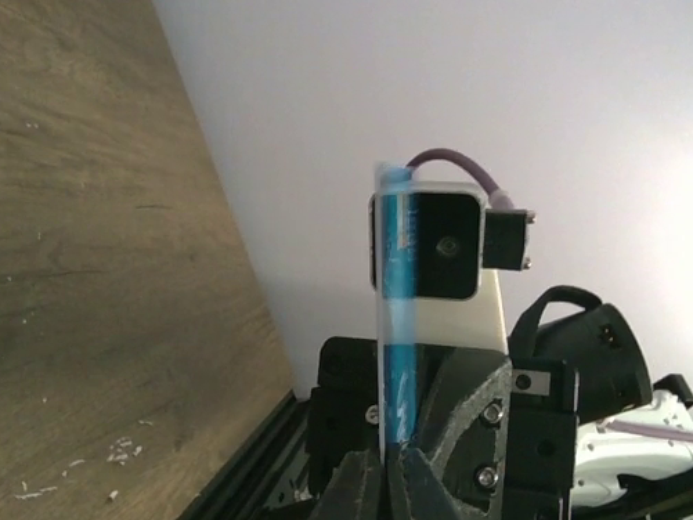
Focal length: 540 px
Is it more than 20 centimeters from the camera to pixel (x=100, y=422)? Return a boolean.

True

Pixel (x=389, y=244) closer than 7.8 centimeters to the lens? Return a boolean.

False

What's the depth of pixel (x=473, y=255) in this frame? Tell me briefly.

The camera is separated from pixel (x=473, y=255) by 19.9 centimeters.

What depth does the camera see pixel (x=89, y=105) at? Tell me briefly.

Pixel (x=89, y=105) appears at a camera distance of 50.1 centimeters.

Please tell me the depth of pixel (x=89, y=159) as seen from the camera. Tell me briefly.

The camera sees pixel (x=89, y=159) at a depth of 46.9 centimeters.

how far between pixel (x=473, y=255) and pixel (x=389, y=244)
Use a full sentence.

The segment joining pixel (x=473, y=255) and pixel (x=389, y=244) has a length of 9.9 centimeters.

